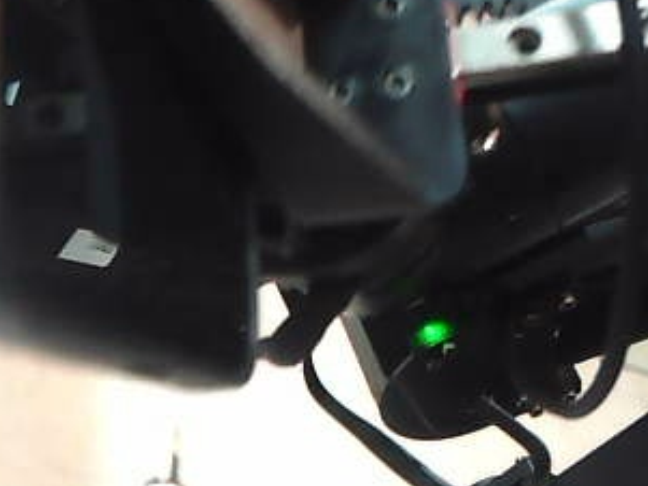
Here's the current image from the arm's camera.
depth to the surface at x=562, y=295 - 0.31 metres
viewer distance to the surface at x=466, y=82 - 0.18 metres
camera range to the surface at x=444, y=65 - 0.16 metres
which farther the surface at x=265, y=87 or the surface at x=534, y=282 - the surface at x=534, y=282
